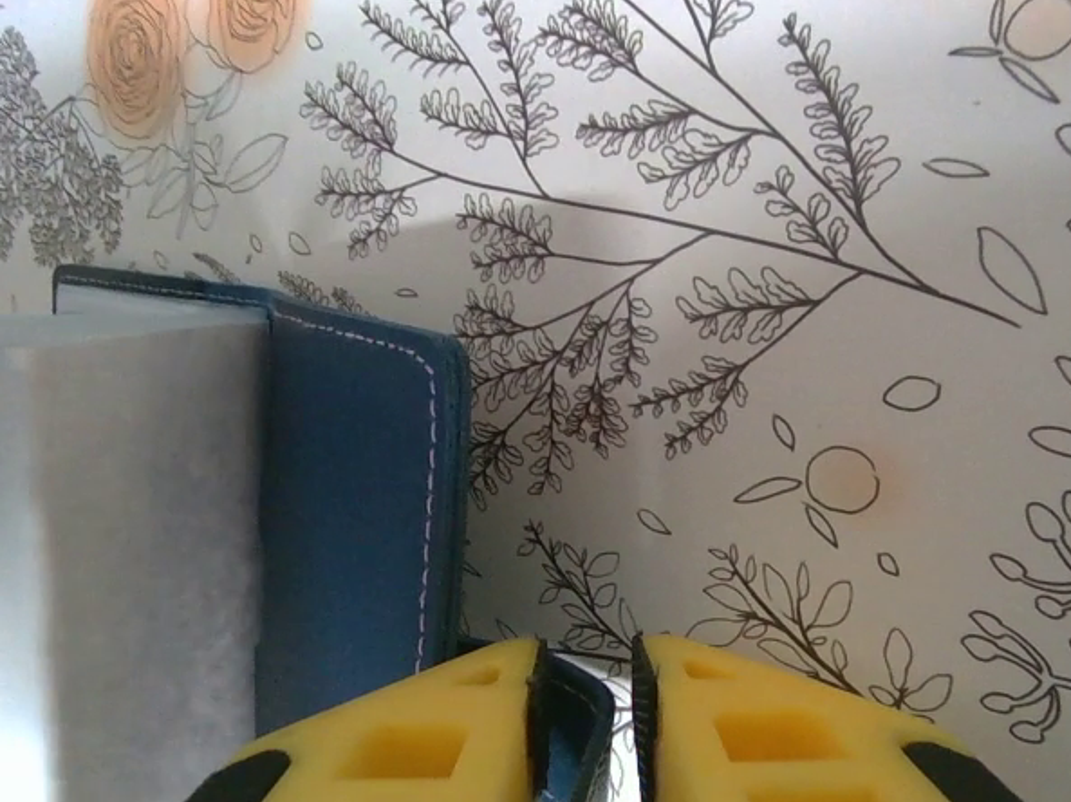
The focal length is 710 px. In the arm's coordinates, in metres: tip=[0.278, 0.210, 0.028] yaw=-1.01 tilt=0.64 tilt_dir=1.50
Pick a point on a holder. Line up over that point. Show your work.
Holder: at (353, 510)
Spot straight below the gripper: (644, 628)
Error right in the picture ≈ -0.028 m
Error up in the picture ≈ 0.022 m
Picture right, in the arm's axes = (cos(yaw), sin(yaw)) = (cos(-1.01), sin(-1.01)) = (0.532, -0.847)
Picture up, in the arm's axes = (-sin(yaw), cos(yaw)) = (0.847, 0.532)
Move = error right × picture right + error up × picture up = -0.028 × (0.532, -0.847) + 0.022 × (0.847, 0.532) = (0.004, 0.035) m
Goal = tip + move = (0.278, 0.210) + (0.004, 0.035) = (0.282, 0.245) m
Length of the move = √(0.004² + 0.035²) = 0.035 m
Lined up to begin with (within 0.02 m)? 0.035 ≥ 0.02, so no
